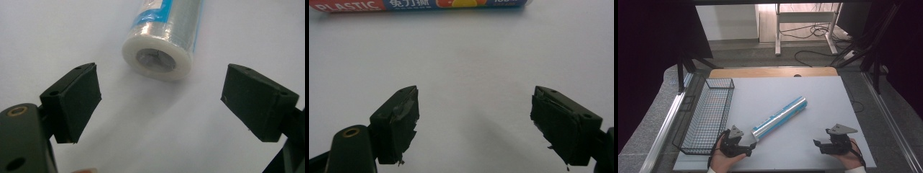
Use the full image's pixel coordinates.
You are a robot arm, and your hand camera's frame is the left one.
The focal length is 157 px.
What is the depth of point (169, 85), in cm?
15.9
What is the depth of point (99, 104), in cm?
14.3
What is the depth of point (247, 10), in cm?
21.3
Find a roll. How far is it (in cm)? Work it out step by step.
Position in the image: (157, 54)
Endpoints: (130, 31), (194, 42)
Span in the image = sqrt((194 - 130)^2 + (42 - 31)^2) = 65 px
Physical span: about 5.1 cm
Distance from the camera = focal length * physical span / span in the image = 157 * 5.1 / 65 = 12.3 cm
